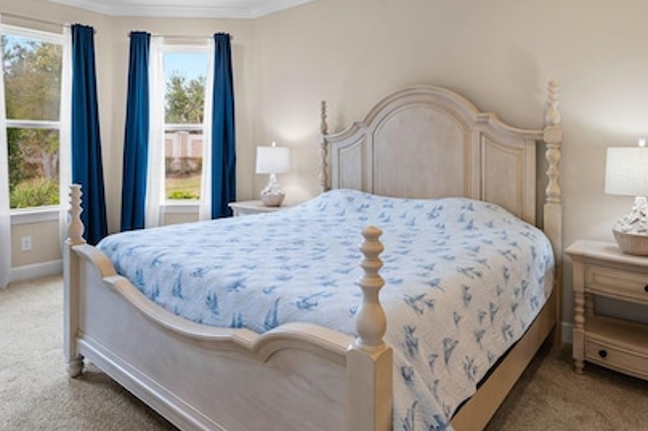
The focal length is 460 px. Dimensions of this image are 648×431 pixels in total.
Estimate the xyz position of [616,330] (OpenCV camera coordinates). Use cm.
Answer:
(154, 59, 253)

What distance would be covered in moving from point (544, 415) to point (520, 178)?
1387 millimetres

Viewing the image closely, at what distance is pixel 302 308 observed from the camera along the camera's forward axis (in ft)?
4.90

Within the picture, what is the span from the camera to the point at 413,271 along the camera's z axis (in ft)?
5.94

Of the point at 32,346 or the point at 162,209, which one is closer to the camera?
the point at 32,346

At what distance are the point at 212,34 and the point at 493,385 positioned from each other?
411 cm

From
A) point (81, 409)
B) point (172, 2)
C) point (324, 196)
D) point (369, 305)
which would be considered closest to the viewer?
point (369, 305)

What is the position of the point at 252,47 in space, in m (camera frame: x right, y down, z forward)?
(-0.75, -1.77, 4.62)

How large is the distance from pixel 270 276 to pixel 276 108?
307 cm

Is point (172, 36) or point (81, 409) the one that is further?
point (172, 36)

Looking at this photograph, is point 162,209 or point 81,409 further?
point 162,209

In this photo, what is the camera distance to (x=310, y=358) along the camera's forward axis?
4.54ft

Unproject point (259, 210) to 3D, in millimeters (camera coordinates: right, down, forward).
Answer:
(-591, -58, 4126)

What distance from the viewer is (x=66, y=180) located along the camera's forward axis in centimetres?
426

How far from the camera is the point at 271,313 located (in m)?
1.55

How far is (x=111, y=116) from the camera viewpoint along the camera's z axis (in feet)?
15.1

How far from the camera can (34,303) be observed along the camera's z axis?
142 inches

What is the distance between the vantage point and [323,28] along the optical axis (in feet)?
13.2

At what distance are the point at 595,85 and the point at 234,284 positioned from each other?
2.43 metres

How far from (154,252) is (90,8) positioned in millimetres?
3438

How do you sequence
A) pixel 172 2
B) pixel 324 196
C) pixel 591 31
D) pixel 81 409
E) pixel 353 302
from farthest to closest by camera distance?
pixel 172 2
pixel 324 196
pixel 591 31
pixel 81 409
pixel 353 302

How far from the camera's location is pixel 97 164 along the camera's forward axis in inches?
172

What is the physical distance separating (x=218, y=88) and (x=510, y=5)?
2794 mm
